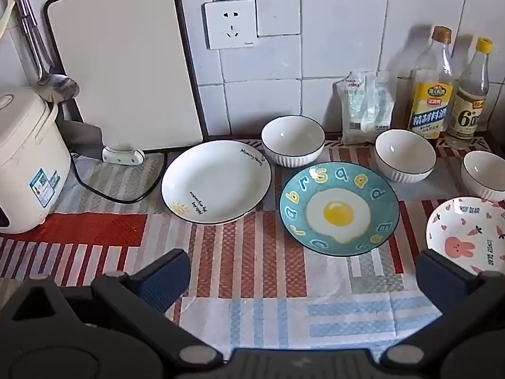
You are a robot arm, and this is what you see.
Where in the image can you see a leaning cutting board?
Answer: x=124, y=62
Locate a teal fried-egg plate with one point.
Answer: x=339, y=207
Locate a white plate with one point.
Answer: x=216, y=182
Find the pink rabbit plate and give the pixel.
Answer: x=479, y=239
